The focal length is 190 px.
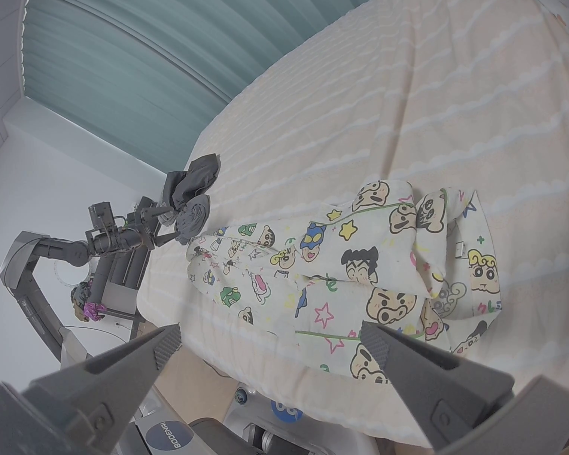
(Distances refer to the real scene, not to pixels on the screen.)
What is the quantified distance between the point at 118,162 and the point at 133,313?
2.017m

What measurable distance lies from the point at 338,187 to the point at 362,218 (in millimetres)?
110

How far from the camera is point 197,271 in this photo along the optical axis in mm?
470

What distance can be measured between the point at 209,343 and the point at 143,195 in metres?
2.638

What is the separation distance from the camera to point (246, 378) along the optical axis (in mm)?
274

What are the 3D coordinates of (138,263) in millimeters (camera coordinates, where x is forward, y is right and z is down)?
(1999, -1818, 456)

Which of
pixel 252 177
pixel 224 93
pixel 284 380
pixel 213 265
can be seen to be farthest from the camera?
pixel 224 93

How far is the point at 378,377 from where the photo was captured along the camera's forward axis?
13.2 cm

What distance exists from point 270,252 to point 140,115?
7.774 ft

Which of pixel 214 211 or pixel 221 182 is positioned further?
pixel 221 182

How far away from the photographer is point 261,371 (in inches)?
10.07

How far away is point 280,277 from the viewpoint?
0.288 meters

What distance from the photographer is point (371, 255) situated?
181mm

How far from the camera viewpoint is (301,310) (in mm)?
227

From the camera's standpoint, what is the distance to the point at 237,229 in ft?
1.360

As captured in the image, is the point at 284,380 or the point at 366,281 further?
the point at 284,380

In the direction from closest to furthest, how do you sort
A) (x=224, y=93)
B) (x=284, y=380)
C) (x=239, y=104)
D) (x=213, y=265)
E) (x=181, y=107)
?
(x=284, y=380), (x=213, y=265), (x=239, y=104), (x=224, y=93), (x=181, y=107)

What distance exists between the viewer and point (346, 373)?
156 millimetres

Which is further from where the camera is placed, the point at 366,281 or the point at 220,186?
the point at 220,186

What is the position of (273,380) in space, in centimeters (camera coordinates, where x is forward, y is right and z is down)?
(23.8, -1.2, 22.5)

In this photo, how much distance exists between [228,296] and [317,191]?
9.89 inches

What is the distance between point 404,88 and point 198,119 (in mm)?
1998

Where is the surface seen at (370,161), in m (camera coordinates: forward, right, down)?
(0.268, 0.128, -0.097)
